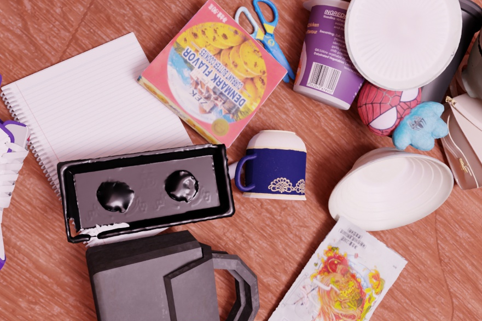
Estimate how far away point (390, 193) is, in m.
0.692
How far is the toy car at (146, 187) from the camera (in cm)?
60.3
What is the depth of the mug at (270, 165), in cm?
66.9
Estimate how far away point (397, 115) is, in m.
0.645
